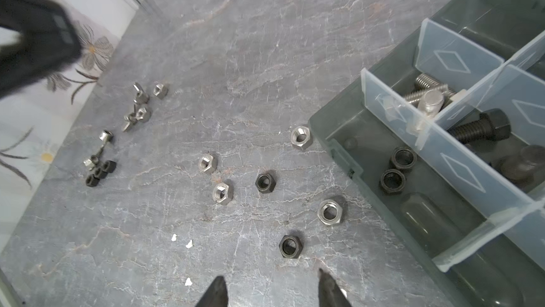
**Would you say the black hex nut @ (109, 167) is left or right of the gripper? Answer in JSON.**
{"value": "left"}

**For pointing straight at the black screw @ (491, 127), is the needed shift up or down in the camera frame? Answer in JSON.**
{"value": "up"}

**For alignment with the dark grey plastic organizer box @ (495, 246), would you move the gripper left or right? Answer in JSON.**
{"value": "right"}

**Q: lateral offset of the black screw @ (491, 127) from the end effector's fingertips. In mm, please. Answer in JSON. Count right as positive.**
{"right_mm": 181}

